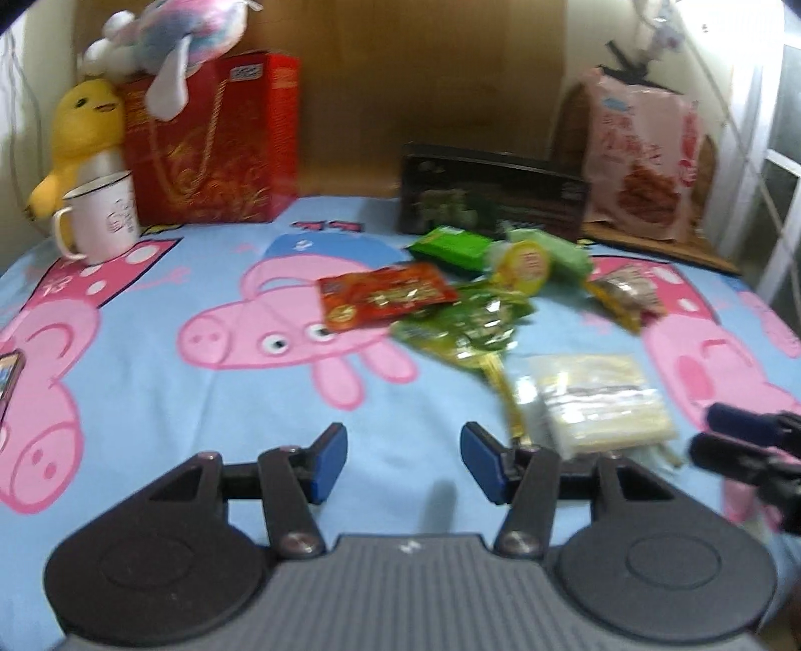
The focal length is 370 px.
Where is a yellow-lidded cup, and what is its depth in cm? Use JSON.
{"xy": [523, 265], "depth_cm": 27.7}
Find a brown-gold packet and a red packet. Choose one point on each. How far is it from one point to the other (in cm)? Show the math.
Brown-gold packet: pixel (626, 295), depth ~ 26.7 cm
Red packet: pixel (383, 295), depth ~ 25.6 cm
Offset in the image plane ~ 19.6 cm
Depth offset = 26.7 - 25.6 = 1.1 cm
Straight-line distance = sqrt(offset in the image plane**2 + depth offset**2) = sqrt(19.6**2 + 1.1**2) = 19.6 cm
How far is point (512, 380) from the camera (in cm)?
21.4
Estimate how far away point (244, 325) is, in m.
0.24
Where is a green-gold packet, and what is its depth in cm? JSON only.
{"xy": [466, 325], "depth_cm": 24.0}
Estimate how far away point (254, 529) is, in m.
0.13
